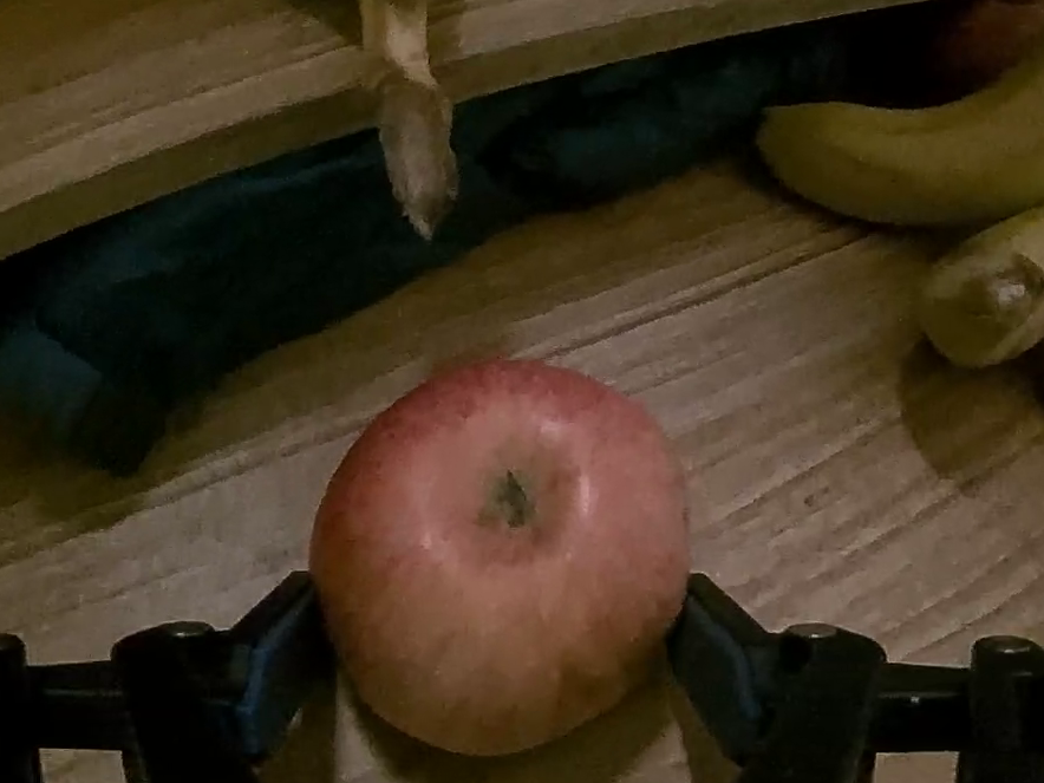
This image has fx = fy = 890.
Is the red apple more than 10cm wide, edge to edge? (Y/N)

N

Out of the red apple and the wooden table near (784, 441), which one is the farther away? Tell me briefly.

The wooden table is further away.

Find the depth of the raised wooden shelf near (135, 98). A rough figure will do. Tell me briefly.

I'd estimate 15cm.

